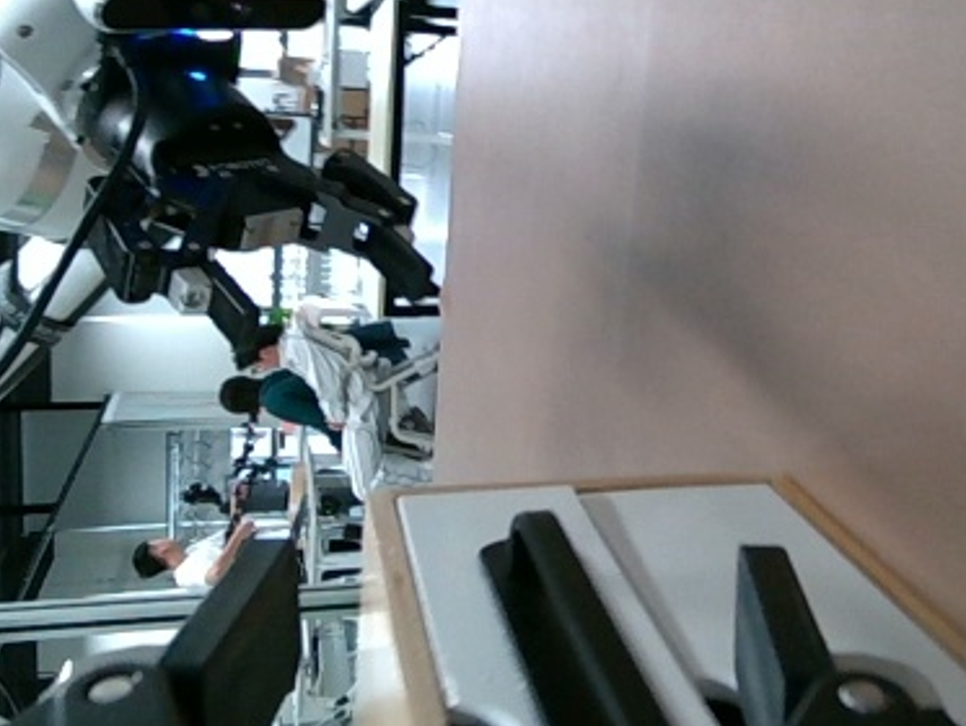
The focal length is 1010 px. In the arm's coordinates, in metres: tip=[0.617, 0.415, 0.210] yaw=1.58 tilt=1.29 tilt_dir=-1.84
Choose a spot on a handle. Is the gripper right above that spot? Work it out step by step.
Handle: at (581, 683)
Going straight down, the gripper lands: right of the image
Gap right in the image ≈ -0.123 m
Gap up in the image ≈ -0.054 m
Image right, in the arm's axes = (cos(yaw), sin(yaw)) = (cos(1.58), sin(1.58)) = (-0.009, 1.000)
Image up, in the arm's axes = (-sin(yaw), cos(yaw)) = (-1.000, -0.009)
Move = gap right × image right + gap up × image up = -0.123 × (-0.009, 1.000) + (-0.054) × (-1.000, -0.009) = (0.055, -0.123) m
Goal = tip + move = (0.617, 0.415) + (0.055, -0.123) = (0.672, 0.292) m
Distance to move = √(0.055² + (-0.123)²) = 0.135 m
Lined up (within 0.02 m)? 0.135 ≥ 0.02, so no
